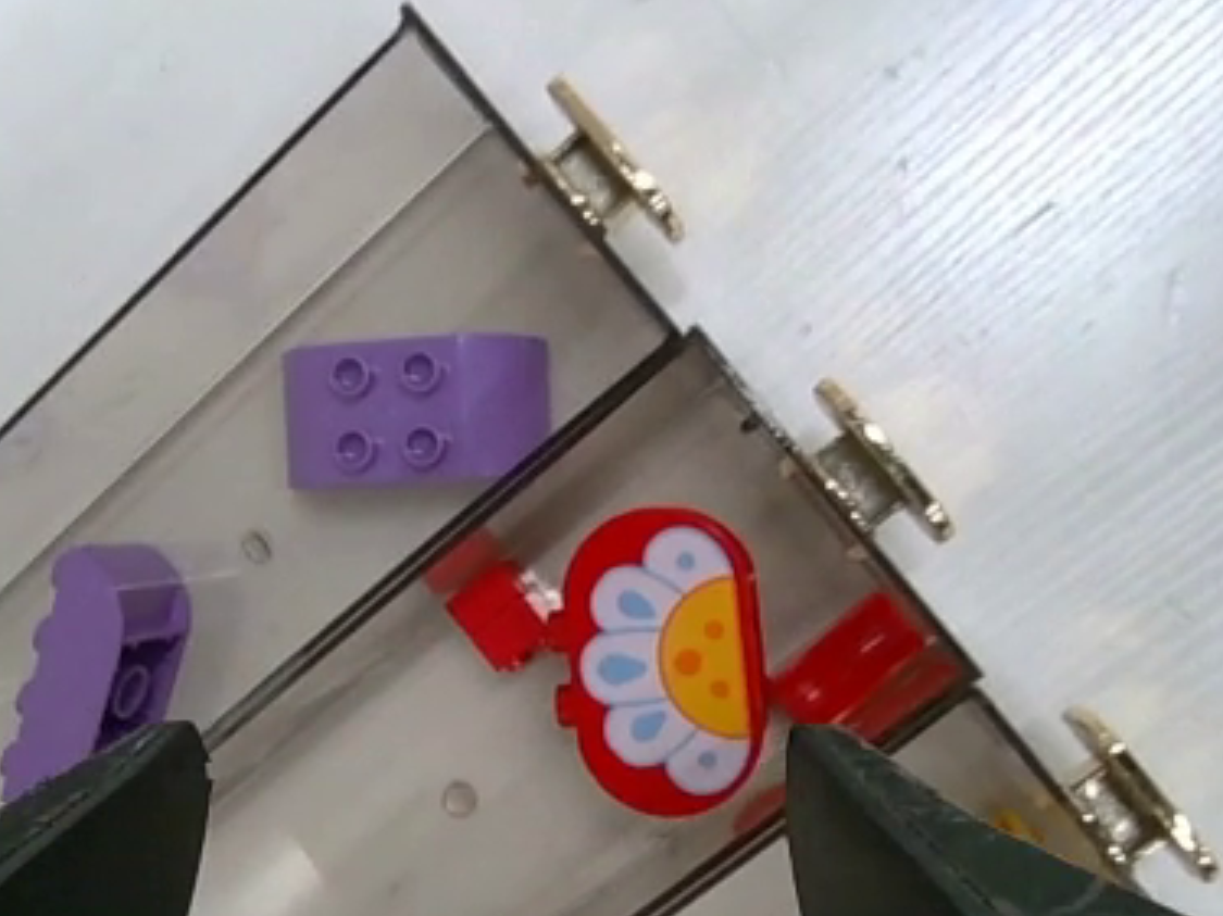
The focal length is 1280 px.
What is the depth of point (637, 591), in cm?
26.0
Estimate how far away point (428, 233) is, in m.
0.300
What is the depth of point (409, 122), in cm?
29.9
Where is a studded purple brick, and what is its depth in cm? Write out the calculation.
Pixel: (383, 412)
Opposite edges: (288, 417), (549, 403)
Size in the image = √((549 - 288)² + (417 - 403)²) = 261 px
Physical size ≈ 6.0 cm
Depth = focal length · physical size / size in the image = 1280 · 6.0 / 261 = 29.4 cm
